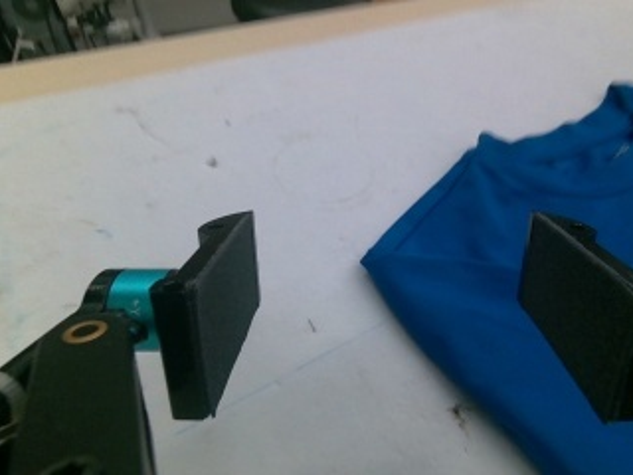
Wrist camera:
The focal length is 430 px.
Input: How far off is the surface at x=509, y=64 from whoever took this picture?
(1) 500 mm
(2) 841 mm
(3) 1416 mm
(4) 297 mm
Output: 4
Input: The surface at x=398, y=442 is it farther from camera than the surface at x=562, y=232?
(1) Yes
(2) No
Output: 1
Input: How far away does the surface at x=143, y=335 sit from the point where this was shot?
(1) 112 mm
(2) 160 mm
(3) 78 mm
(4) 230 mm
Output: 3
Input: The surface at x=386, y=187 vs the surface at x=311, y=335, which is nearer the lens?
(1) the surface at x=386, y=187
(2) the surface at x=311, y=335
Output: 2
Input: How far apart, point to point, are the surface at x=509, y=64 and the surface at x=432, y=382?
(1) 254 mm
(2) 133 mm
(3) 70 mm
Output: 1
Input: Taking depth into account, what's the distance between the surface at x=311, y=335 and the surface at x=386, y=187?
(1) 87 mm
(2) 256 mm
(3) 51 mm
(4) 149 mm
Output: 1
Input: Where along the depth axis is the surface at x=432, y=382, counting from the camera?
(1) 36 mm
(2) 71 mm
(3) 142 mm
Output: 3
